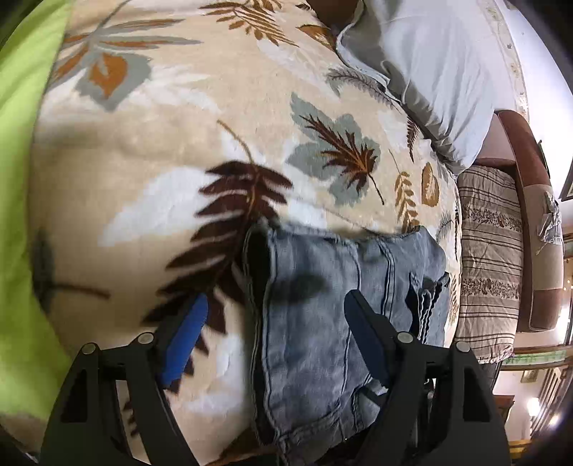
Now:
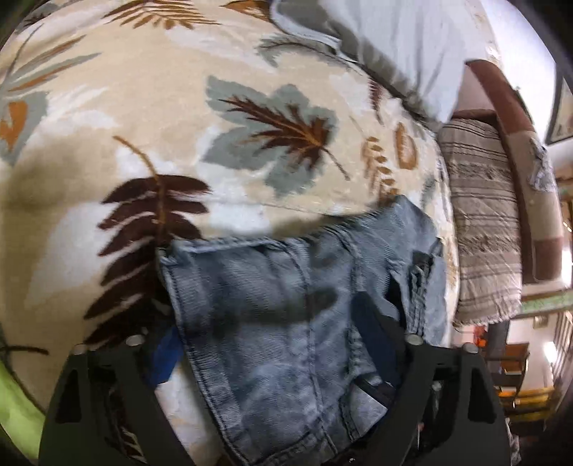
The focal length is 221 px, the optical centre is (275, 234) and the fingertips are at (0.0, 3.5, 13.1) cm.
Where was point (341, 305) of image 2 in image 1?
[377, 297]
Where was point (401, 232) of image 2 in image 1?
[419, 256]
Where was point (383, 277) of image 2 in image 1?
[406, 285]
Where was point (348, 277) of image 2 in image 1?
[384, 278]
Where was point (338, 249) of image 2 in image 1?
[379, 254]
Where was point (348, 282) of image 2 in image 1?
[384, 282]
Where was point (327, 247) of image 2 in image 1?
[371, 251]
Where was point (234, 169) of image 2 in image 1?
[307, 175]
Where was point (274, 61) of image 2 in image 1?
[338, 90]
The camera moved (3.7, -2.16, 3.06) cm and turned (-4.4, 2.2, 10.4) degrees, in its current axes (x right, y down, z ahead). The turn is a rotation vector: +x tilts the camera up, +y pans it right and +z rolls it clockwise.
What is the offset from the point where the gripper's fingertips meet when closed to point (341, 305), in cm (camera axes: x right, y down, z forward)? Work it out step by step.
Same point in image 1: (377, 297)
Lens distortion: significant, but it mostly cancels in the depth
Corrected for the turn = (377, 297) rotated by (4.4, -2.2, -10.4) degrees = (373, 260)
Shift in y = 260 - 305 = -45 px
Pixels from centre = 260 - 234 = 26 px
Depth = (focal length * move down - pixels from centre * move ahead) / shift = (221 * (-2.16) - 26 * 3.06) / (-45) = (-477.36 - 79.56) / (-45) = -556.92 / (-45) = 12.4 cm
Right of the camera ≈ 3.9 cm
Down from the camera ≈ 4.3 cm
From the fingertips = (right, down, depth) - fingertips = (3.9, 4.3, 12.4) - (0.0, 3.5, 13.1) = (3.9, 0.8, -0.7) cm
Is that point where the fingertips would close? maybe
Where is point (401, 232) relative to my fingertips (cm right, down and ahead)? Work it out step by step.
Same point in image 1: (419, 256)
Lens distortion: significant, but it mostly cancels in the depth
Corrected for the turn = (419, 256) rotated by (4.4, -2.2, -10.4) degrees = (407, 214)
Shift in y = 214 - 232 = -18 px
Pixels from centre = 214 - 234 = -20 px
Depth = (focal length * move down - pixels from centre * move ahead) / shift = (221 * (-2.16) - (-20) * 3.06) / (-18) = (-477.36 - (-61.2)) / (-18) = -416.16 / (-18) = 23.1 cm
Right of the camera ≈ 14.8 cm
Down from the camera ≈ -0.3 cm
From the fingertips = (right, down, depth) - fingertips = (14.8, -0.3, 23.1) - (0.0, 3.5, 13.1) = (14.8, -3.8, 10.0) cm
Is that point where the fingertips would close? no
